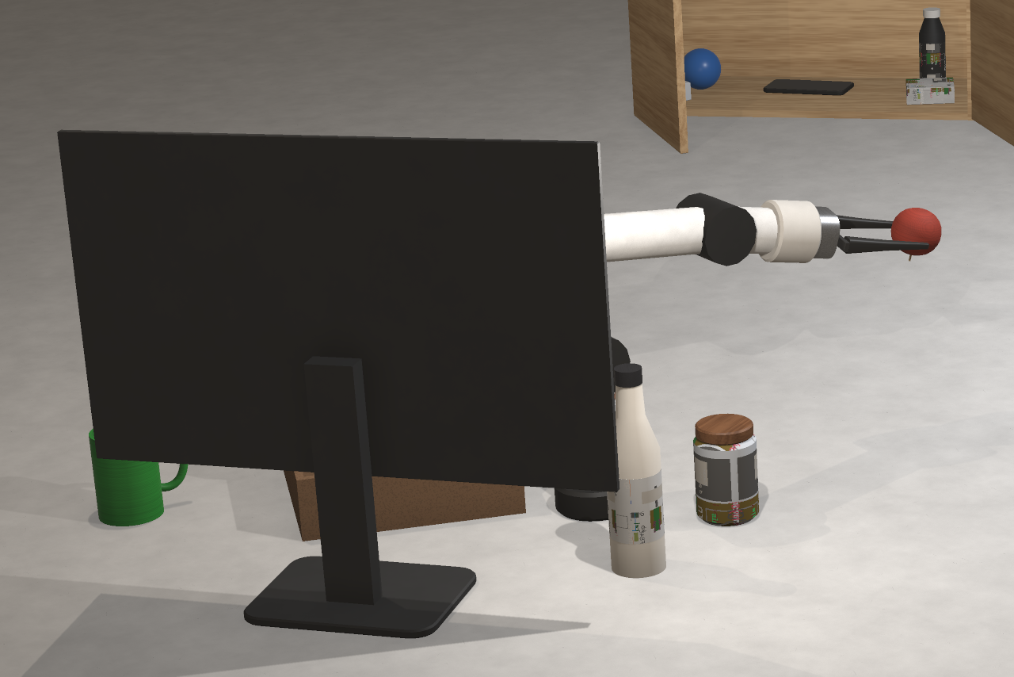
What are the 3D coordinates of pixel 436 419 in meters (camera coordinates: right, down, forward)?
(-0.073, 0.085, 2.884)

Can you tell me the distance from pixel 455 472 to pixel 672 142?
1.885m

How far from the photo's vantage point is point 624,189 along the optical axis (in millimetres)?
4479

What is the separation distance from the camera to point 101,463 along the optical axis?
3.221 metres

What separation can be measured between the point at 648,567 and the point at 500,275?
0.398 m

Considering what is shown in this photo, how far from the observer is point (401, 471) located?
114.89 inches

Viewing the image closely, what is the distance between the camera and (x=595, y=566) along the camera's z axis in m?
3.036

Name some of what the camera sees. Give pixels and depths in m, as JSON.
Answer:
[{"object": "jar", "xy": [726, 470], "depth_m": 3.090}]

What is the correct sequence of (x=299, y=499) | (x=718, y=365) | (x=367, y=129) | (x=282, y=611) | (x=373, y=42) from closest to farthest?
1. (x=282, y=611)
2. (x=299, y=499)
3. (x=718, y=365)
4. (x=367, y=129)
5. (x=373, y=42)

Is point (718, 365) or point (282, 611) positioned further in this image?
point (718, 365)

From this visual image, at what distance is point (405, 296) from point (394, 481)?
371mm

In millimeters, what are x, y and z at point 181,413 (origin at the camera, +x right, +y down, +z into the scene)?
(-352, 81, 2984)

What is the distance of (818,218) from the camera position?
323.4 cm

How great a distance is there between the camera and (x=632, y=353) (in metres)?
3.703

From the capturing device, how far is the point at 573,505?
3.156 m

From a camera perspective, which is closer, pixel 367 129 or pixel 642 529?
pixel 642 529

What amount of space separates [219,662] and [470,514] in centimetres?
43.0

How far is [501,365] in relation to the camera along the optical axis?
9.316ft
